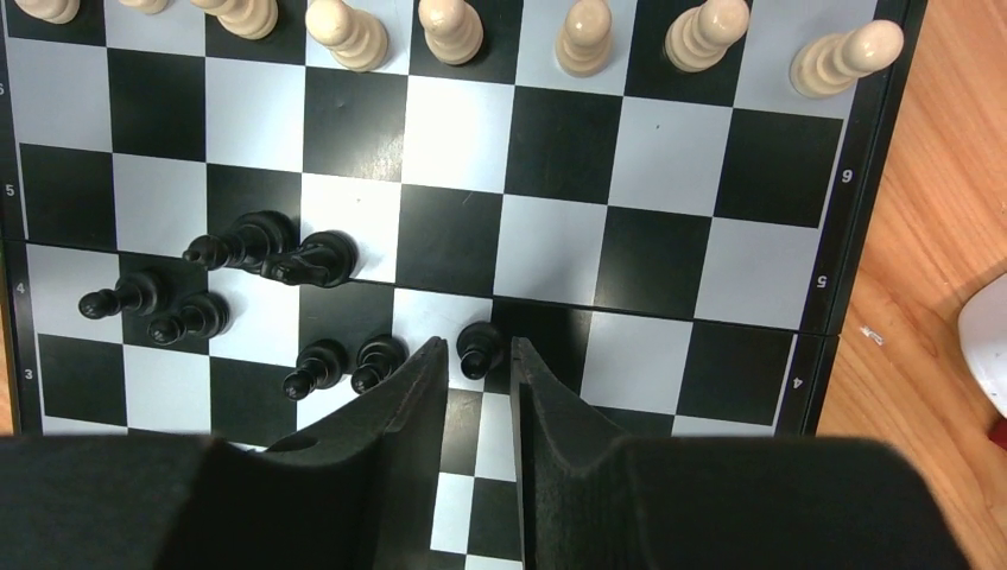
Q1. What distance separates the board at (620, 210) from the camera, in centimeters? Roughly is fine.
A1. 15cm

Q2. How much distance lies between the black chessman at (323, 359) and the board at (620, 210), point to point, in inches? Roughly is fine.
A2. 4in

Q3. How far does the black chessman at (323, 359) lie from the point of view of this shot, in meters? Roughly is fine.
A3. 0.16m

